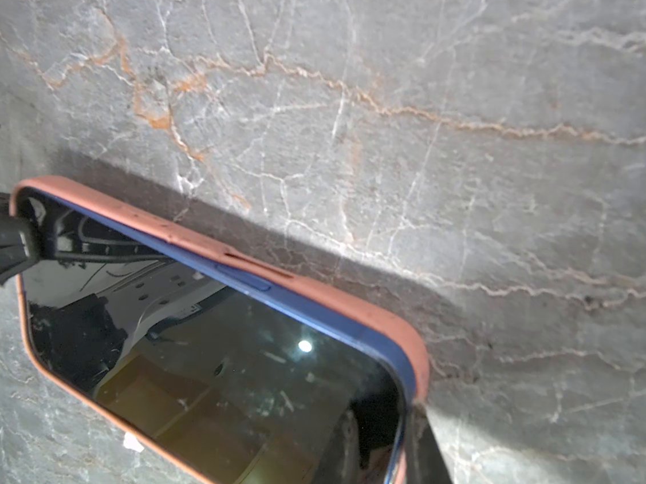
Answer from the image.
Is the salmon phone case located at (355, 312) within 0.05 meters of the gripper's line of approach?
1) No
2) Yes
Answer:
2
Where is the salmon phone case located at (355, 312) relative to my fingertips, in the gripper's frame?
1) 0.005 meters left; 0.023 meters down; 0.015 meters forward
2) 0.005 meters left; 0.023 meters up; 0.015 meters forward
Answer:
2
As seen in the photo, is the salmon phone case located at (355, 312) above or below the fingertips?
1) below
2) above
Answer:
2
